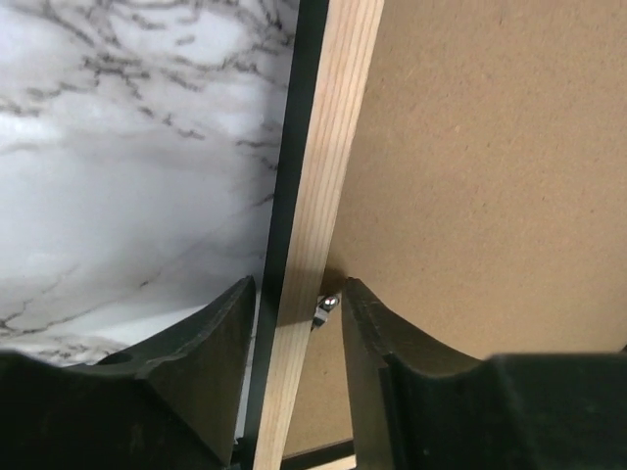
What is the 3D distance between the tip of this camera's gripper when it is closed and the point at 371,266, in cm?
3.2

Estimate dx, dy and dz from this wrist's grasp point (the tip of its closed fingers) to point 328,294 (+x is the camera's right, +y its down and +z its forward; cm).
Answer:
(1.2, 0.4, 0.8)

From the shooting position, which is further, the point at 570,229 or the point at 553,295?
the point at 553,295

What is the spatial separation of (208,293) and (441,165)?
10.1cm

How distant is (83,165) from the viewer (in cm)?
10.7

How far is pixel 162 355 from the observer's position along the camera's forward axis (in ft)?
0.250

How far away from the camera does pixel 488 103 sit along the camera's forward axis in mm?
140

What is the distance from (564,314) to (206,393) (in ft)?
0.804

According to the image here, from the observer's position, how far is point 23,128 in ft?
0.319

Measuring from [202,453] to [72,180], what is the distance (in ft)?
0.269

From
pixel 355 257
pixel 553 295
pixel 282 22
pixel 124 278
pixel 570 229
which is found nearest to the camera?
pixel 282 22

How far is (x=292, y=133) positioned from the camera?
0.117 meters

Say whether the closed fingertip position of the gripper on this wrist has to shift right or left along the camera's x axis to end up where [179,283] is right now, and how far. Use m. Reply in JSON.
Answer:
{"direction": "left", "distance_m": 0.043}

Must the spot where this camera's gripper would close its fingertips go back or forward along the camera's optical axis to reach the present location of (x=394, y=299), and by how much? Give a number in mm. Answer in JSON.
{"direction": "forward", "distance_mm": 24}

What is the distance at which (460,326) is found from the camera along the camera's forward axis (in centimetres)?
20.4

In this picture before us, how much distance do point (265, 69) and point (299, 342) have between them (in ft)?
0.322

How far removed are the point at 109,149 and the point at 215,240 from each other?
4.4 centimetres

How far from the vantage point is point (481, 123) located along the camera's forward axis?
0.143 m

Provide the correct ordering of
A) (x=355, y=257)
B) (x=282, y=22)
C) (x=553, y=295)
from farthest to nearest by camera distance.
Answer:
(x=553, y=295) → (x=355, y=257) → (x=282, y=22)

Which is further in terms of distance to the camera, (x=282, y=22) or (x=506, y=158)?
(x=506, y=158)

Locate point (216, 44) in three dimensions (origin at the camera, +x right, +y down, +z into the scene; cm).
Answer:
(-2.7, -5.3, 10.3)

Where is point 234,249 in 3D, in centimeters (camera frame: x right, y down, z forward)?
(-3.0, 0.3, 14.0)

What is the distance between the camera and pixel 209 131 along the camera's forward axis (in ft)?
0.375

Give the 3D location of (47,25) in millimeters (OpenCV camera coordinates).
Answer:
(-63, -50, 89)

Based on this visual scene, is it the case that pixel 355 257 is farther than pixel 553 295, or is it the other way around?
pixel 553 295

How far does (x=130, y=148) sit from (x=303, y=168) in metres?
0.050

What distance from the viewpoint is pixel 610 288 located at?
248 millimetres
